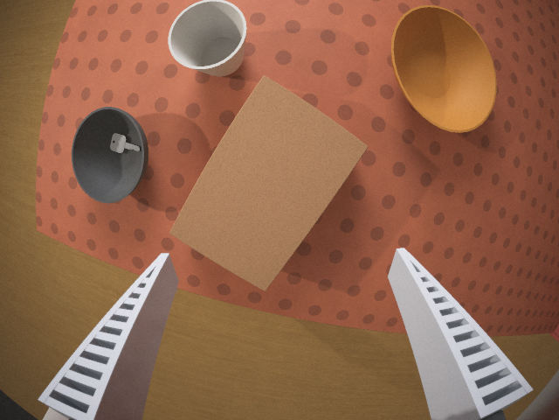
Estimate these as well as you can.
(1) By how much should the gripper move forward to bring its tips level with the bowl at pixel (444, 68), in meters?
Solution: ~0.274 m.
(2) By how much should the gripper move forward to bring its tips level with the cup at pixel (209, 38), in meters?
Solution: ~0.271 m.
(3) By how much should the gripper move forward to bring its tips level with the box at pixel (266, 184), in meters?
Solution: ~0.163 m.
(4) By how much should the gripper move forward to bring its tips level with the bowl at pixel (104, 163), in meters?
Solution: ~0.230 m.
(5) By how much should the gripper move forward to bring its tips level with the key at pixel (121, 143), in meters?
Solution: ~0.235 m.
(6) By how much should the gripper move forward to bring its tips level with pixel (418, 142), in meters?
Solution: ~0.244 m.
